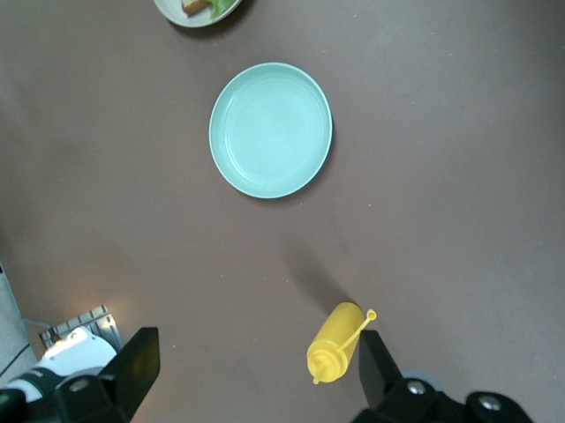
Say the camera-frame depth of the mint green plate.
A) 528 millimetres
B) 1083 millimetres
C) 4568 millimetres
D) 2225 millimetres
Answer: A)
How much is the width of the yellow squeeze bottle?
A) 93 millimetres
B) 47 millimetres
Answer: B)
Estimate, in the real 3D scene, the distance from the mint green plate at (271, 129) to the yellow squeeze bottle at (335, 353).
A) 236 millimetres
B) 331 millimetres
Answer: B)
